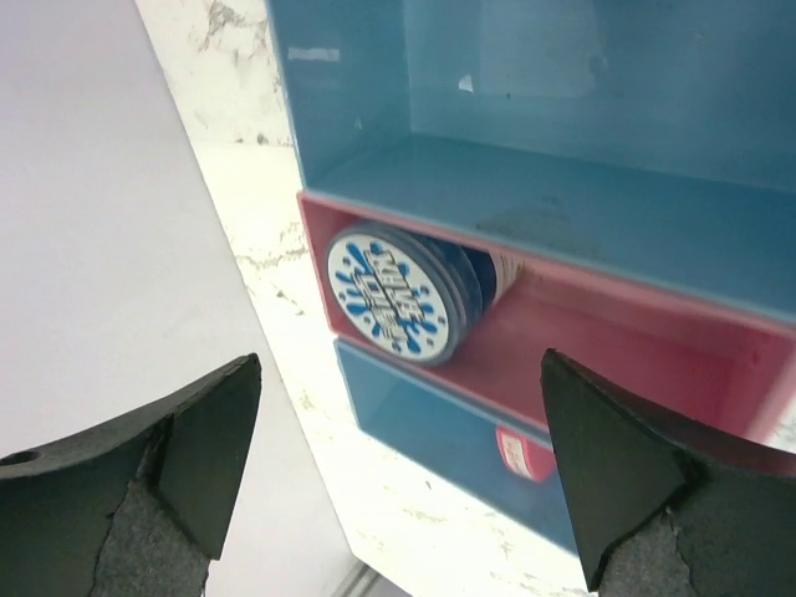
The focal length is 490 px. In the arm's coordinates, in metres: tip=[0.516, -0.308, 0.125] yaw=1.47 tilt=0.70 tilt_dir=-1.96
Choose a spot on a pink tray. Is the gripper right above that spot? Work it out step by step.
Pink tray: at (714, 363)
Spot straight below the gripper: (467, 298)
Offset right in the picture: about 0.079 m
Offset up in the picture: about -0.037 m
Picture right, in the arm's axes = (cos(yaw), sin(yaw)) = (cos(1.47), sin(1.47)) = (0.101, 0.995)
Picture up, in the arm's axes = (-sin(yaw), cos(yaw)) = (-0.995, 0.101)
Move = offset right * picture right + offset up * picture up = 0.079 * (0.101, 0.995) + (-0.037) * (-0.995, 0.101) = (0.045, 0.075) m
New position = tip + move = (0.516, -0.308) + (0.045, 0.075) = (0.561, -0.233) m
Length of the move = sqrt(0.045^2 + 0.075^2) = 0.087 m
Lined up (within 0.02 m)? 0.087 >= 0.02, so no
